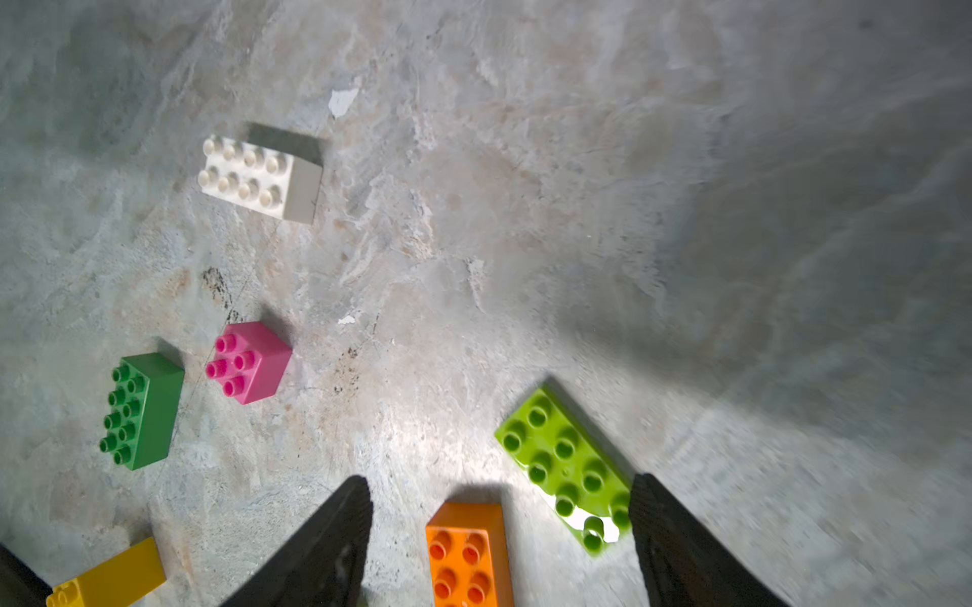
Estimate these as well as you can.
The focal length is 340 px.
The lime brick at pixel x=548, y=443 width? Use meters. 0.032 m
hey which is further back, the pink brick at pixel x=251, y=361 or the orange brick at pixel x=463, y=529 the pink brick
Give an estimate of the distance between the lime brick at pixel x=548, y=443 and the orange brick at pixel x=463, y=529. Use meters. 0.056 m
